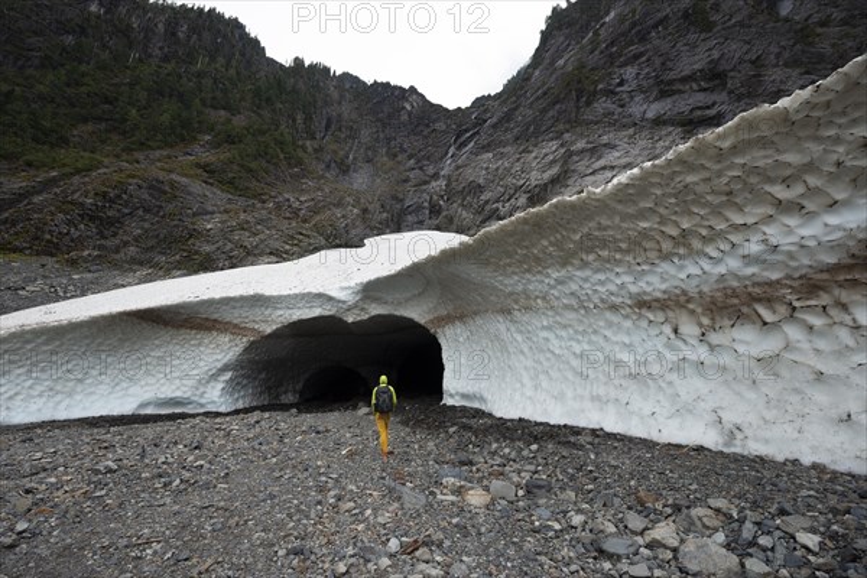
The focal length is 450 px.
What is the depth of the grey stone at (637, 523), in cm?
283.2
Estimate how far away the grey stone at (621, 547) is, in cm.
264.5
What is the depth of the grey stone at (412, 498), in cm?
345.1
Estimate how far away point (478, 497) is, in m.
3.42
